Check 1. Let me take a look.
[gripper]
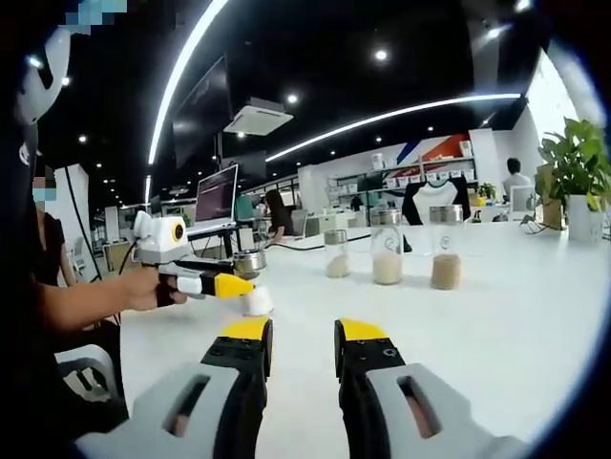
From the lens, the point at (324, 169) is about 19.7 ft away.
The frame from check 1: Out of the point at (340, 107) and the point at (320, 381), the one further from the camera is the point at (340, 107).
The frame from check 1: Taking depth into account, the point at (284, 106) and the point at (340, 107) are 3.7 ft apart.
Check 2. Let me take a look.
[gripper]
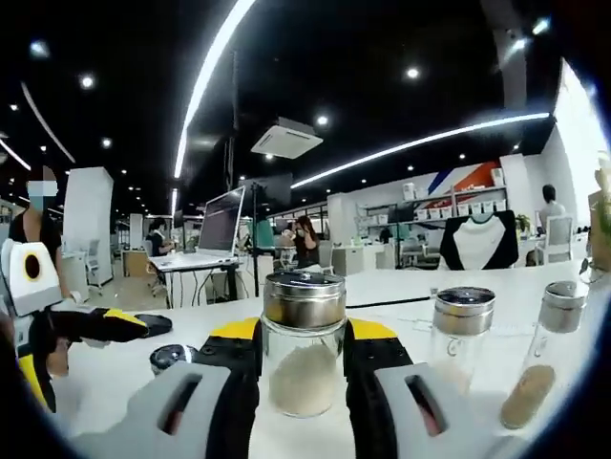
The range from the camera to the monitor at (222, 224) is 2.3 ft.
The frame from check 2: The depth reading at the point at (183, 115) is 7.8 ft.
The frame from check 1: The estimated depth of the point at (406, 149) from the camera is 15.1 ft.
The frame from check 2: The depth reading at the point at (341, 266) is 11.2 ft.
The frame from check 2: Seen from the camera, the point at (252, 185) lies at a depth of 6.0 ft.
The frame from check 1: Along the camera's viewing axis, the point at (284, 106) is 10.6 ft out.
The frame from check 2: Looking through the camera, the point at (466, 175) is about 11.8 ft away.
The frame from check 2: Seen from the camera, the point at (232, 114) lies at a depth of 1.6 ft.
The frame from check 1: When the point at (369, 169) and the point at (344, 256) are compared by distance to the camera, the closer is the point at (344, 256).
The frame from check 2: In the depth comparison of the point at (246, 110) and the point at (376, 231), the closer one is the point at (246, 110).
